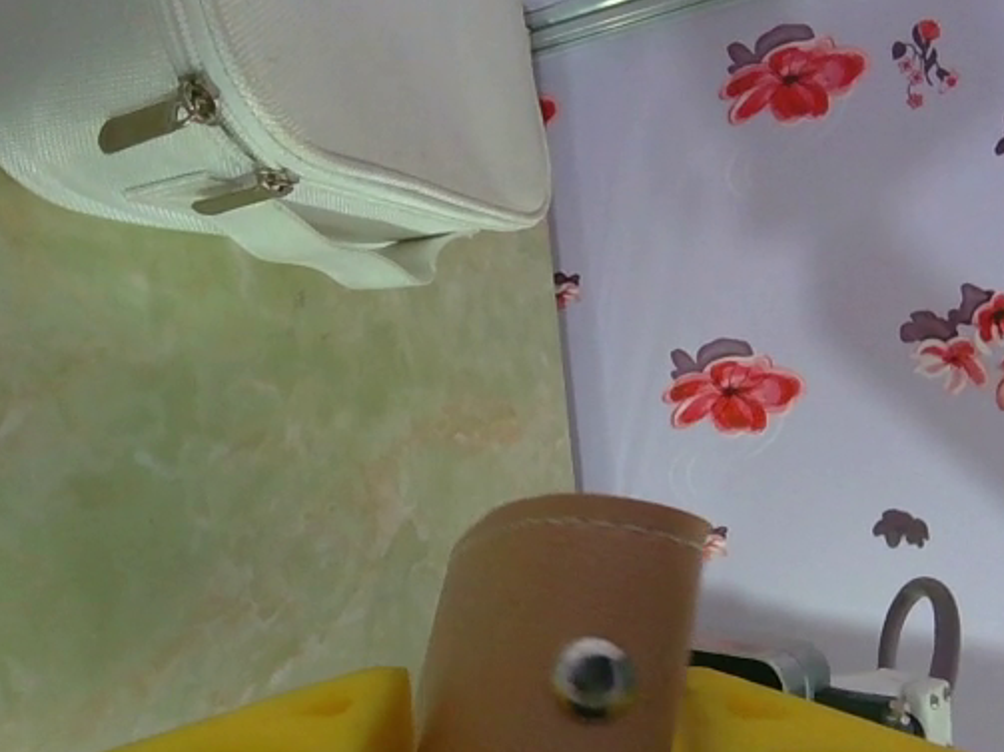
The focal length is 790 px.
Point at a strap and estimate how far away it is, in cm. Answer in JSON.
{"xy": [557, 593], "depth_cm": 7.5}
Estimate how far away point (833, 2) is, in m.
0.664
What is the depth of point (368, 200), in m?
0.265
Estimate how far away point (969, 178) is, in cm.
62.9
